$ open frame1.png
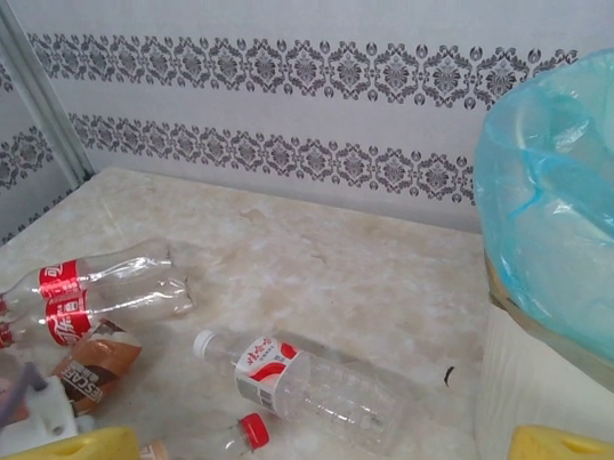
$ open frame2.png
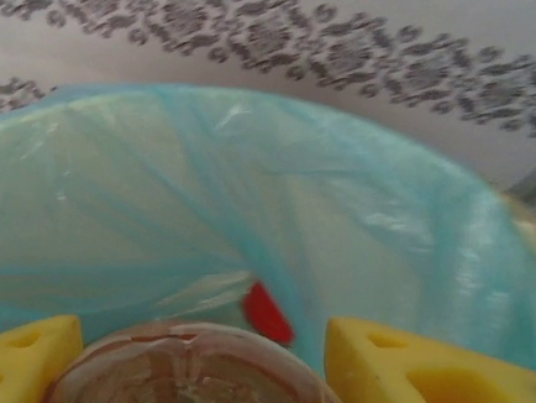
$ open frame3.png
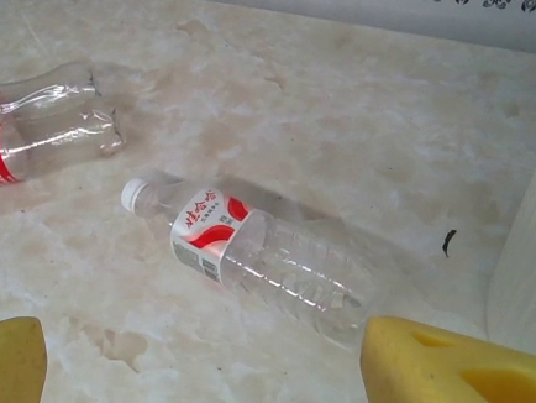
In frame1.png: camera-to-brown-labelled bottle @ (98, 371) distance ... 45.6 cm
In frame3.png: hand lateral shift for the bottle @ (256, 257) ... right 4.0 cm
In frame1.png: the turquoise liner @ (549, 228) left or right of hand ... right
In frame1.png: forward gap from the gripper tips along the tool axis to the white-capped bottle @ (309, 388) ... 27.0 cm
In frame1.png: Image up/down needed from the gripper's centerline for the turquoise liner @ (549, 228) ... up
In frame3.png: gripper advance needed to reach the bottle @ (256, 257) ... 21.4 cm
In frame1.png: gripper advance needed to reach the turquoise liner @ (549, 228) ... 10.6 cm
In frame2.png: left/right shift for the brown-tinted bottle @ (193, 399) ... left 0.2 cm
